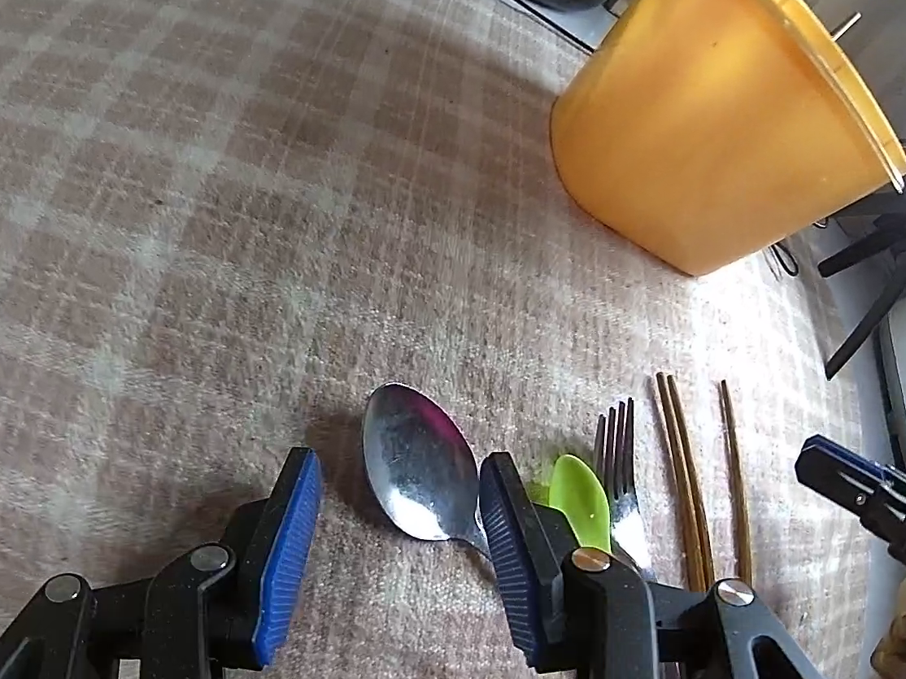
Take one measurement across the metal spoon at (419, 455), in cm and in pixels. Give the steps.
Real span ≈ 4.3 cm
Edges: (410, 388), (431, 540)
Span in pixels = √((431 - 410)² + (540 - 388)²) = 153 px
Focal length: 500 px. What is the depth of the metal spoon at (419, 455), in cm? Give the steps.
Distance from the camera = focal length · real span / span in pixels = 500 · 4.3 / 153 = 14.1 cm
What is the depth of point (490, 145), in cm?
21.1
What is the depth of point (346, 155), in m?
0.177
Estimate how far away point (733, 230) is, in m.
0.195
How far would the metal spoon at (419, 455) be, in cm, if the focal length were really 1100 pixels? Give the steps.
Distance from the camera = focal length · real span / span in pixels = 1100 · 4.3 / 153 = 30.9 cm
